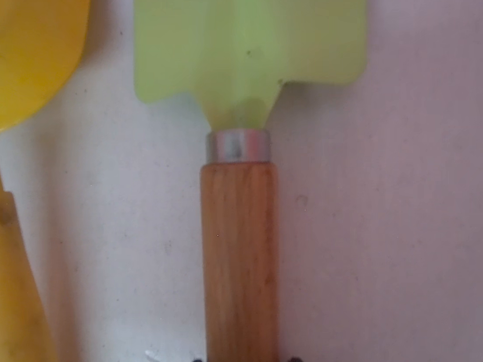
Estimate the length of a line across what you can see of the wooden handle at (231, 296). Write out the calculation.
Physical span: about 2.1 cm
Edges: (204, 297), (278, 295)
Apparent span = sqrt((278 - 204)^2 + (297 - 295)^2) = 74 px
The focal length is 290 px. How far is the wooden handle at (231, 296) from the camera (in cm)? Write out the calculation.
Distance from the camera = focal length * physical span / apparent span = 290 * 2.1 / 74 = 8.2 cm
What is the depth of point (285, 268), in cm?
9.9
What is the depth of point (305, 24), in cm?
8.2
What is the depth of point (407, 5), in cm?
8.8
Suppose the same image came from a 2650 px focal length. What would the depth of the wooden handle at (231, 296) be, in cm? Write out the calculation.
Distance from the camera = focal length * physical span / apparent span = 2650 * 2.1 / 74 = 75.2 cm
